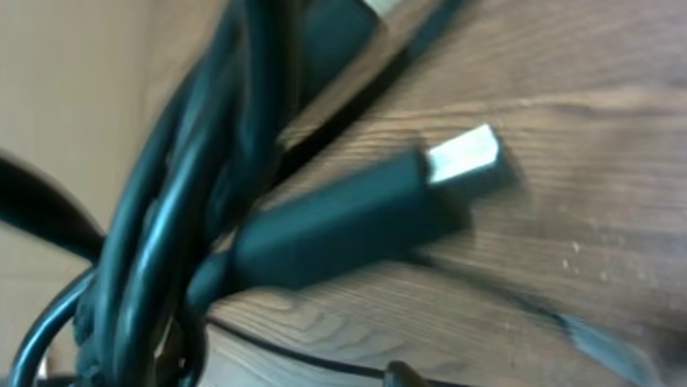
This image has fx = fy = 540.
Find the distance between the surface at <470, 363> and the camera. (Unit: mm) 346
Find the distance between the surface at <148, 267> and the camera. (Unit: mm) 83
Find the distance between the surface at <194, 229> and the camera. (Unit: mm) 86
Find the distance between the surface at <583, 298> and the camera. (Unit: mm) 301
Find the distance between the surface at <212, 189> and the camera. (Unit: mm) 86
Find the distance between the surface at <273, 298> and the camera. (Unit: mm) 513
